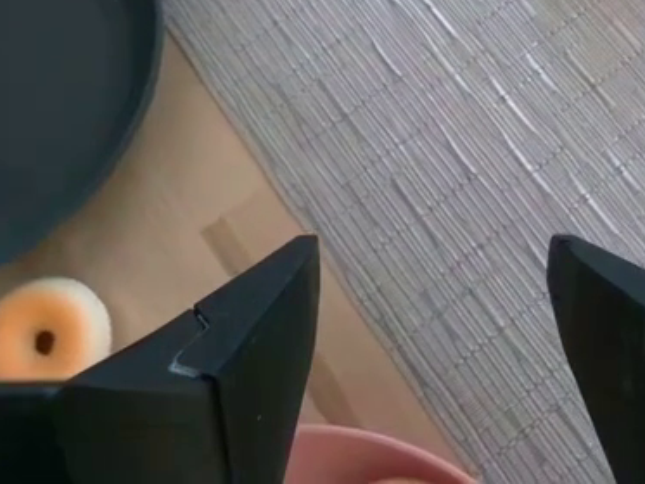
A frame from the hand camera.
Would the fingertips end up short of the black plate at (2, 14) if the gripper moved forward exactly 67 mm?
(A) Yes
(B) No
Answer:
(A) Yes
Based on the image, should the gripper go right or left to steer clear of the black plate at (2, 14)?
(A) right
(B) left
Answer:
(A) right
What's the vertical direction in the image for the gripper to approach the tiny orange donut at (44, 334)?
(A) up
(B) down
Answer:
(B) down
